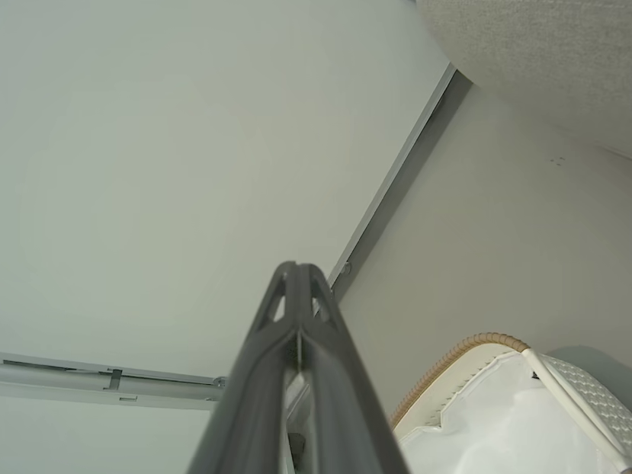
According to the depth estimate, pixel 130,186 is 64.3 cm from the camera.
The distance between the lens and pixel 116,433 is 69.8 cm.
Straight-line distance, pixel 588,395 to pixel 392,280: 45.3 cm.
